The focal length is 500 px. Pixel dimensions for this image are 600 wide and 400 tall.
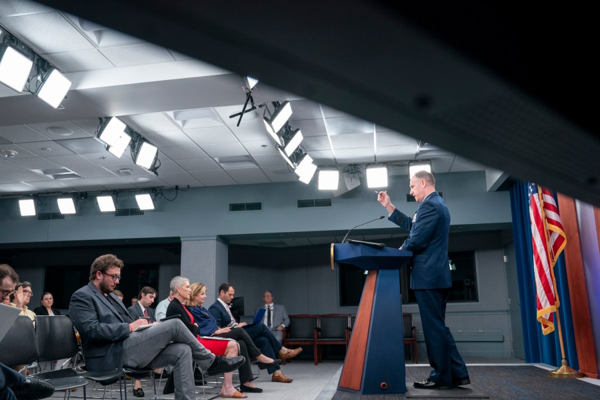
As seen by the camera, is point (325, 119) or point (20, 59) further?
point (325, 119)

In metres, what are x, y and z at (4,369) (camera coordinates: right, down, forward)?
(-1.42, 0.82, 2.40)

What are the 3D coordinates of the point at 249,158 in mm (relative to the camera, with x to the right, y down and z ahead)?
(-755, -617, 7387)

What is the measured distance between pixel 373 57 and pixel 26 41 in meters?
4.55

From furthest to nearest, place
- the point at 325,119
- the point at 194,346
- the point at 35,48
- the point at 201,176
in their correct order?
the point at 201,176 > the point at 325,119 > the point at 35,48 > the point at 194,346

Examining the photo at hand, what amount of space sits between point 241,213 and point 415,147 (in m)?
3.25

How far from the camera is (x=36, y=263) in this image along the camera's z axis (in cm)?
1163

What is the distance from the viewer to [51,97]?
177 inches

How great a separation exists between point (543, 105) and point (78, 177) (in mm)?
8600

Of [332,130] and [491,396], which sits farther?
[332,130]

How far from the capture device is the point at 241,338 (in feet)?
18.1

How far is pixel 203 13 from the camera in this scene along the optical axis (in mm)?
447

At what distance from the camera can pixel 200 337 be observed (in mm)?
4875

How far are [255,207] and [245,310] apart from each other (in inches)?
130

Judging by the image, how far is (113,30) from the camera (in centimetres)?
47

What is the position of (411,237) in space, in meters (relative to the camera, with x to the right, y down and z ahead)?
(0.70, 0.23, 3.15)

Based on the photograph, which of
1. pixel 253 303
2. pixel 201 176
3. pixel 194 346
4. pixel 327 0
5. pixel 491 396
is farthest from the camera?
pixel 253 303

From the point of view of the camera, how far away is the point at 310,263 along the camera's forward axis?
1112cm

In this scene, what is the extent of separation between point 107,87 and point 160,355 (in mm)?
2636

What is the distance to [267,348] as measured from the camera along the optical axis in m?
6.25

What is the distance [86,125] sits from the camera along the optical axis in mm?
5980

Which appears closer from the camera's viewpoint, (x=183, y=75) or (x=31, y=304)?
(x=183, y=75)

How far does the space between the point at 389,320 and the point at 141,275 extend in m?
9.28
